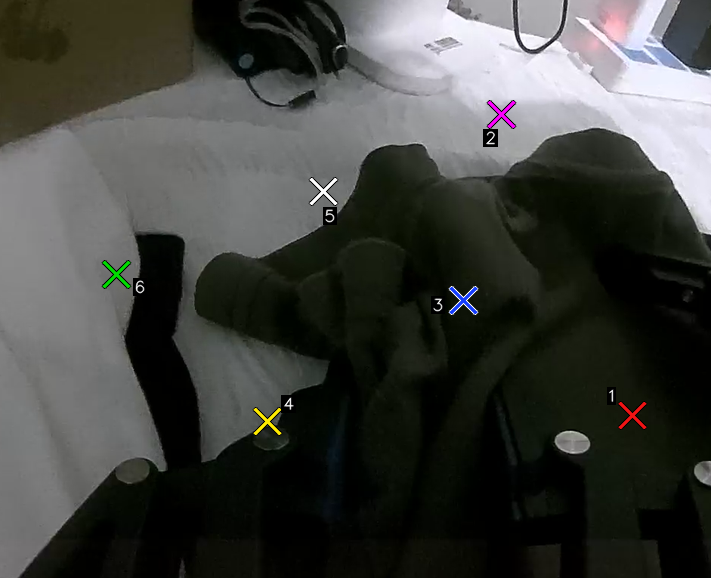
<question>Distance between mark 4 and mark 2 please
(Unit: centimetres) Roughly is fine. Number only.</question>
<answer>19</answer>
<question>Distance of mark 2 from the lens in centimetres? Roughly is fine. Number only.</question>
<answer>22</answer>
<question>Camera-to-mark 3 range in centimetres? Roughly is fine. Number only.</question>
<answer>10</answer>
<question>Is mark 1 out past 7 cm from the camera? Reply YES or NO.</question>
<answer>YES</answer>
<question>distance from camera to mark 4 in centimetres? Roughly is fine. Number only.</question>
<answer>13</answer>
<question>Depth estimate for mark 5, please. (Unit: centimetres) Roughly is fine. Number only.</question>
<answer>17</answer>
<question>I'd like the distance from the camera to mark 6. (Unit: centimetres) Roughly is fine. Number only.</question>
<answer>12</answer>
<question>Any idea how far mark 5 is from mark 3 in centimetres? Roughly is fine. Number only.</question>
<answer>9</answer>
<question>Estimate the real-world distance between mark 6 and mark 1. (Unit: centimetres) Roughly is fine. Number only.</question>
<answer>16</answer>
